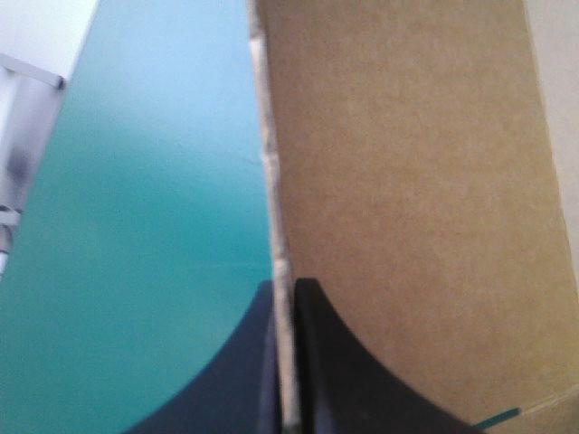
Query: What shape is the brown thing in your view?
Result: It looks flat and roughly rectangular, with straight edges.
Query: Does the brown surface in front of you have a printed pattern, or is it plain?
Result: plain, no printed pattern
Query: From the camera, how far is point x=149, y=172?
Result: Maybe 41 cm.
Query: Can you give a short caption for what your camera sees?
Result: A close-up of a plain brown, cardboard-like panel over a teal surface, with a dark shape at the bottom.
